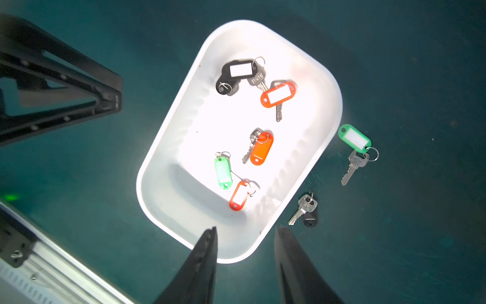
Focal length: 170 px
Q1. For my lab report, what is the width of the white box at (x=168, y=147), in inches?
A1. Approx. 6.5 inches.

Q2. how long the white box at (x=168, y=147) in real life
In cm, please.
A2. Approx. 24.7 centimeters.

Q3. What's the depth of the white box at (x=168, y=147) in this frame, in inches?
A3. Approx. 8.9 inches.

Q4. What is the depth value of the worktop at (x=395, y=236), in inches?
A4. Approx. 9.9 inches.

